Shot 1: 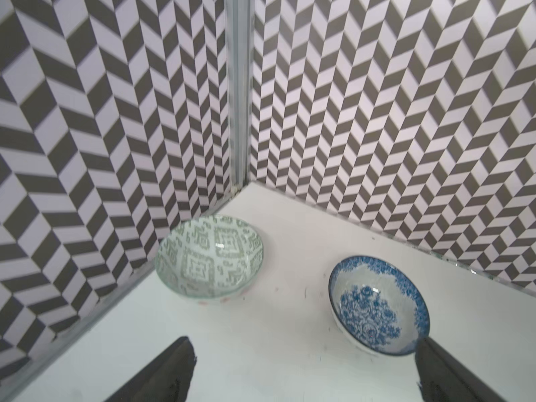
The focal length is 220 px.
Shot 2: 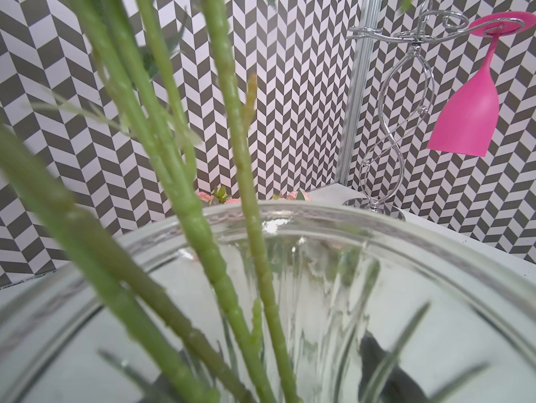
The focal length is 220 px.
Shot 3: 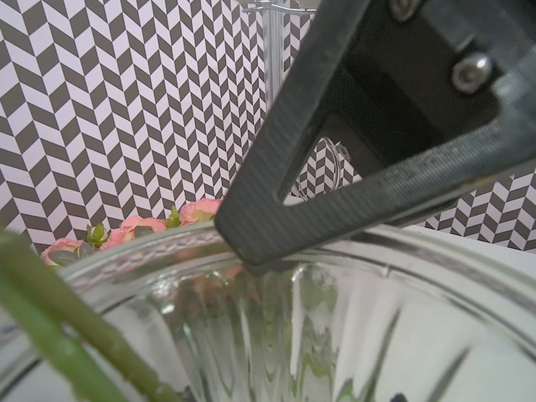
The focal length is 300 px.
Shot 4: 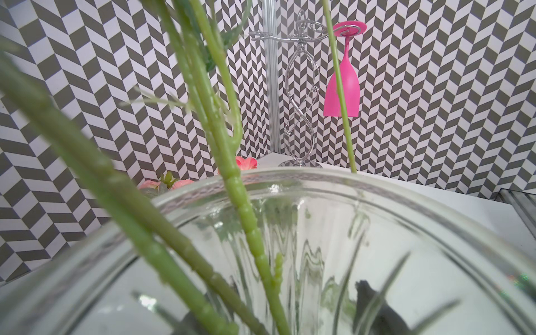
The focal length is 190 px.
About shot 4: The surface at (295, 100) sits 734 mm from the camera.
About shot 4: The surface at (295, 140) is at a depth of 797 mm.
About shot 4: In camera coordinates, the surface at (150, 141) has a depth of 433 mm.
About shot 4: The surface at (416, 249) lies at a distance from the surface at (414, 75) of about 621 mm.
